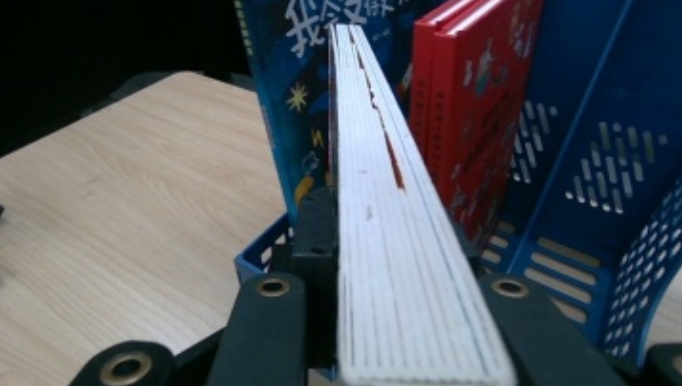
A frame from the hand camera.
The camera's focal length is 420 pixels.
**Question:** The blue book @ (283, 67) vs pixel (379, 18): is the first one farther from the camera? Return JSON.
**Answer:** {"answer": false}

